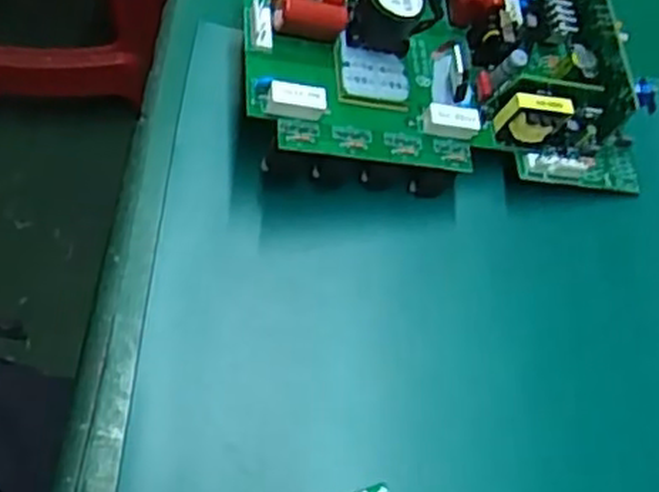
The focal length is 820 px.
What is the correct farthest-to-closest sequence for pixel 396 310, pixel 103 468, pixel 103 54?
pixel 103 54 → pixel 396 310 → pixel 103 468

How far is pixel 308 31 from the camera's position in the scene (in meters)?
0.332

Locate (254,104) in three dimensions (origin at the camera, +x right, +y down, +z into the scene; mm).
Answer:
(-29, -55, 316)

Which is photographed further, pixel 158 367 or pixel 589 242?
pixel 589 242

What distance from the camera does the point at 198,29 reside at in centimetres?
38.9

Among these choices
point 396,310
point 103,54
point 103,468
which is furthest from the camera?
point 103,54

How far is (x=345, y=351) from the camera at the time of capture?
0.331m

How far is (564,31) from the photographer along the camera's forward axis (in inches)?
15.09

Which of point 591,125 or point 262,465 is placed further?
point 591,125

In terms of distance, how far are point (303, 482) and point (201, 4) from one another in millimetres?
231

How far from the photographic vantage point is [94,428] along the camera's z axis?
0.307 meters

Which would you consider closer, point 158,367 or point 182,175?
point 158,367

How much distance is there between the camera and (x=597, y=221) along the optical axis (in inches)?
14.59

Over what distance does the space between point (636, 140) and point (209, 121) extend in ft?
0.636

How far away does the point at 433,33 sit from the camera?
0.366m

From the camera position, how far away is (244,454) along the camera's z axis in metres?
0.312

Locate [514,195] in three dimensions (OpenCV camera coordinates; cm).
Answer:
(8.4, -2.3, 37.6)

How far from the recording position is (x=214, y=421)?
1.030 feet

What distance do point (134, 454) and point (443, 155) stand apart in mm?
170

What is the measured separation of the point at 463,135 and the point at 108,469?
0.193 metres

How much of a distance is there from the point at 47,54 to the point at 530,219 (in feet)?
2.776

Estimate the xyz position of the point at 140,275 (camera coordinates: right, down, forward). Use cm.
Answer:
(-7.8, 1.2, 33.4)

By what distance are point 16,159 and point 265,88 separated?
937 millimetres
